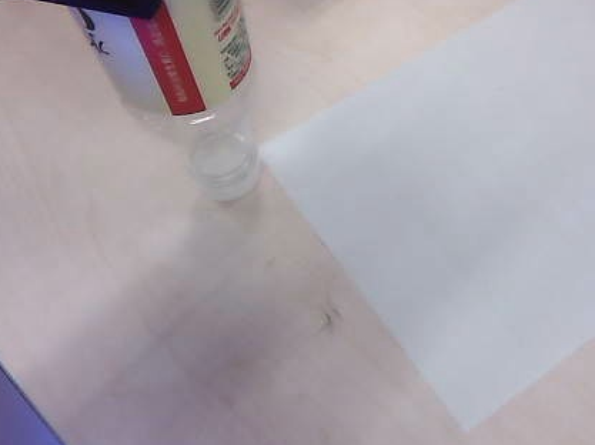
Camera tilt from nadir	30°
